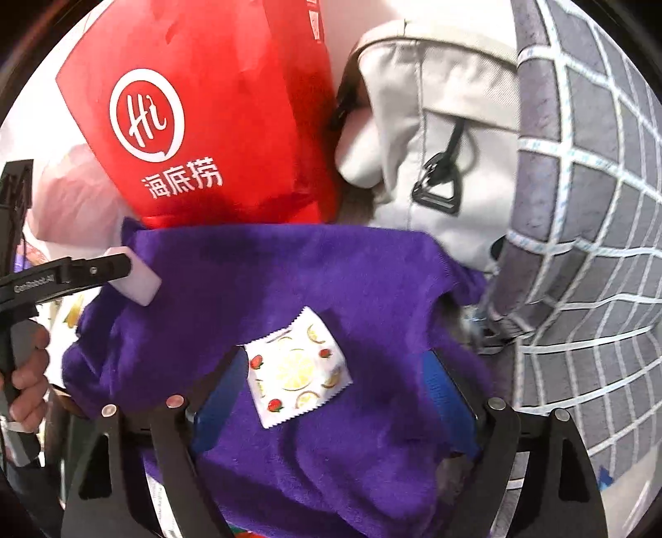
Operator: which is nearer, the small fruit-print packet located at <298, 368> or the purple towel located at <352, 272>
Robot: Comparing how far the small fruit-print packet located at <298, 368> and the purple towel located at <352, 272> are from the camera, the nearer is the small fruit-print packet.
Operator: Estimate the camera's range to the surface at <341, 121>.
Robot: The photo places the surface at <341, 121> at a depth of 185 millimeters.
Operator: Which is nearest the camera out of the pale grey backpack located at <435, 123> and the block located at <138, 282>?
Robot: Out of the pale grey backpack located at <435, 123> and the block located at <138, 282>, closest to the camera is the pale grey backpack.
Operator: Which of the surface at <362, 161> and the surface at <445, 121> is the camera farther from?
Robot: Of the pair the surface at <362, 161> and the surface at <445, 121>, the one farther out is the surface at <362, 161>.
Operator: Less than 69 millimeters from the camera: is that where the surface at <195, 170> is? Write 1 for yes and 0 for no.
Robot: 0
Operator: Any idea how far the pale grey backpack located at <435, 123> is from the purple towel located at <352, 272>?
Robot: The distance from the pale grey backpack located at <435, 123> to the purple towel located at <352, 272> is 117 millimeters.
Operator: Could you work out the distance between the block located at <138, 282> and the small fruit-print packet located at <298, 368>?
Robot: Measured in 3D, the distance from the block located at <138, 282> to the small fruit-print packet located at <298, 368> is 154 millimeters.
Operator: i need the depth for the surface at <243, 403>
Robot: The distance between the camera and the surface at <243, 403> comes out to 151 millimeters.
